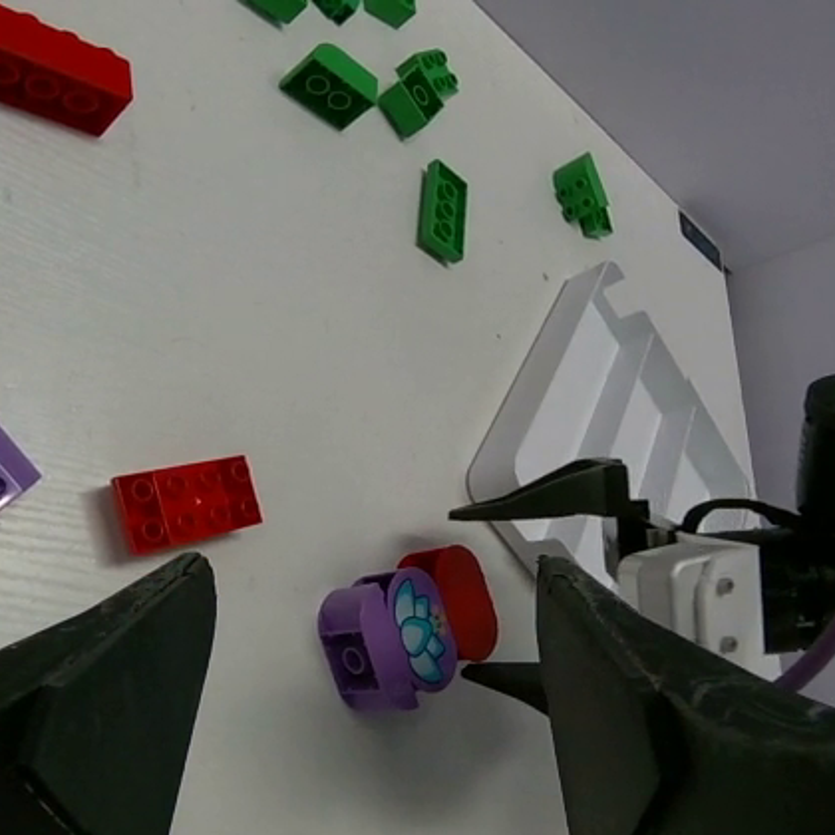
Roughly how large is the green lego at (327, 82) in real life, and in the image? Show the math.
Actual span ≈ 4.8 cm
Edges: (301, 61), (365, 112)
Span in pixels = sqrt((365 - 301)^2 + (112 - 61)^2) = 82 px
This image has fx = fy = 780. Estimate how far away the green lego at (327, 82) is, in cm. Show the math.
Distance = focal length * actual span / span in pixels = 780 * 4.8 / 82 = 45.7 cm
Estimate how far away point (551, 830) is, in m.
0.475
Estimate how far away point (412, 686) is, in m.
0.375
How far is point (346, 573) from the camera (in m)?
0.401
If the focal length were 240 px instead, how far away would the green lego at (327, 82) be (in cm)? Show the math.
Distance = focal length * actual span / span in pixels = 240 * 4.8 / 82 = 14.0 cm
